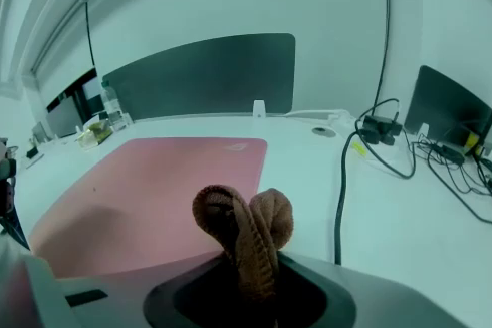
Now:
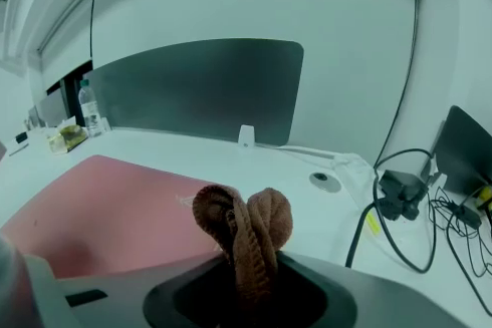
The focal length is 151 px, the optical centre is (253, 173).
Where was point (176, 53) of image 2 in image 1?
[192, 50]
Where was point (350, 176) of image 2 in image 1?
[342, 125]
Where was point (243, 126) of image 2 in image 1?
[255, 101]
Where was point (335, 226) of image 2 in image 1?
[334, 154]
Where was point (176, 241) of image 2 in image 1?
[230, 170]
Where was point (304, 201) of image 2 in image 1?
[310, 143]
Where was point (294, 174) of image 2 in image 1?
[300, 132]
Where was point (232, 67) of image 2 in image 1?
[240, 57]
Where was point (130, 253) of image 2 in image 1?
[198, 182]
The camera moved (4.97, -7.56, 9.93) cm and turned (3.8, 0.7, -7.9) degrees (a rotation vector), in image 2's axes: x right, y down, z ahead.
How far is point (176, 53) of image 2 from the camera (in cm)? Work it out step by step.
In image 1: (192, 50)
Lens distortion: too large to triangulate
Estimated depth ≈ 29.0 cm
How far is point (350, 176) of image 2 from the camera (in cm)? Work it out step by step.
In image 1: (342, 125)
Lens distortion: too large to triangulate
Estimated depth ≈ 27.0 cm
